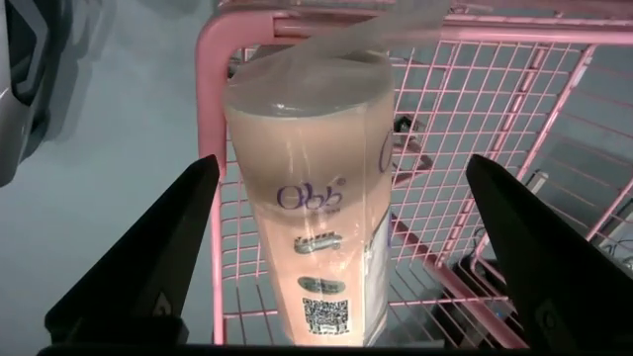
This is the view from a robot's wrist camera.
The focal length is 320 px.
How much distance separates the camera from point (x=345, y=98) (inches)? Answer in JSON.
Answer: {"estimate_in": 4.9}
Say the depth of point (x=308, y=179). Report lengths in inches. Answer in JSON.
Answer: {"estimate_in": 5.4}
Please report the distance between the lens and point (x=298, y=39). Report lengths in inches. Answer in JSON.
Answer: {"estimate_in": 5.4}
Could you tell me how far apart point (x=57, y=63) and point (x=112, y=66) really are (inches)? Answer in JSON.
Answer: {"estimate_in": 4.4}
